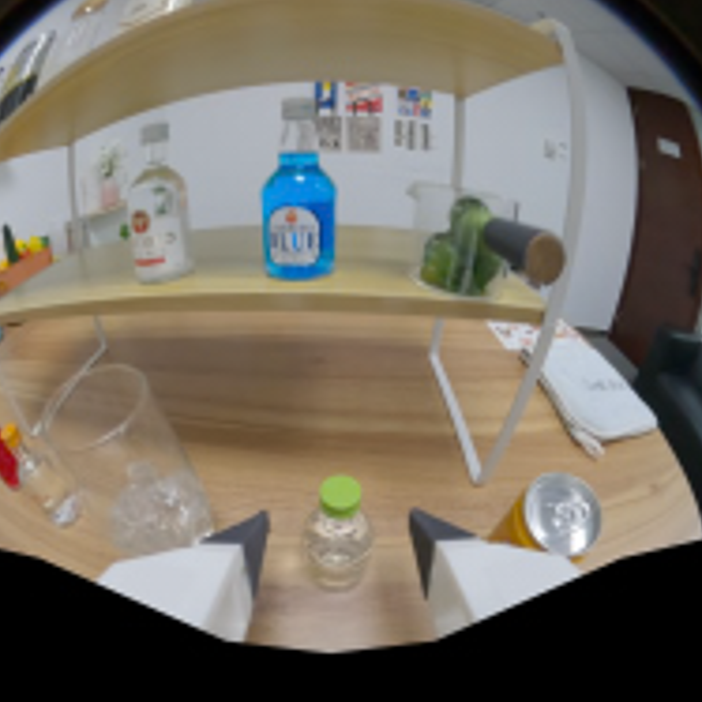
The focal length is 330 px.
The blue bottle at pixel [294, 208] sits 15 centimeters from the camera.
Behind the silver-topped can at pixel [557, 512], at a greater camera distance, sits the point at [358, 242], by 14 centimeters.
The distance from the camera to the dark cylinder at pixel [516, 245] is 11 centimeters.
